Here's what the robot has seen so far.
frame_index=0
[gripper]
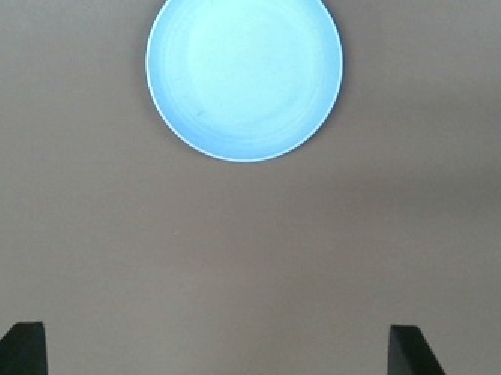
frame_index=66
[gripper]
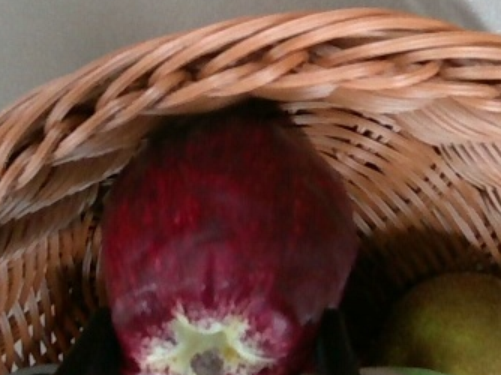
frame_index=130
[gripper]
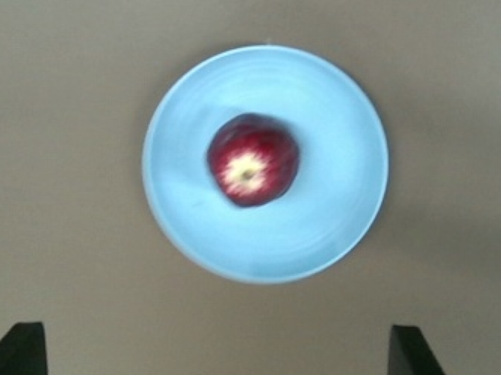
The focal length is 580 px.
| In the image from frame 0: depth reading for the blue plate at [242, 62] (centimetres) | 59.7 |
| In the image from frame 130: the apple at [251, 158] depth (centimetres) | 41.5 |
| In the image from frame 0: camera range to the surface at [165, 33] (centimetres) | 58.2 |
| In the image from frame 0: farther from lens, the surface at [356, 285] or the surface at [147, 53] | surface at [356, 285] |
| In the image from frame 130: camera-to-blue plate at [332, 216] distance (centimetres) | 49.7 |
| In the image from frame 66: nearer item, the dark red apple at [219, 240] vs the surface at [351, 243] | dark red apple at [219, 240] |
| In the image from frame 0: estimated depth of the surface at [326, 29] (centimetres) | 57.1 |
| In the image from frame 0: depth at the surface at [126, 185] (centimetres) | 64.1 |
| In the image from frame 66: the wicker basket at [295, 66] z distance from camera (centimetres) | 12.3 |
